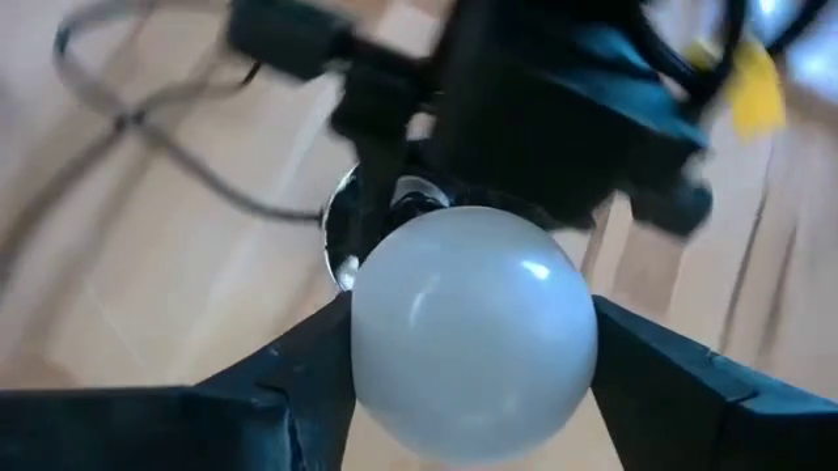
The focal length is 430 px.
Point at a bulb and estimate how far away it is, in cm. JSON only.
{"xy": [475, 318], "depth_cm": 8.3}
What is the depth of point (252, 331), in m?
0.234
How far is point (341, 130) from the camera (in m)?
0.145
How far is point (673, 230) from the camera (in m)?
0.157
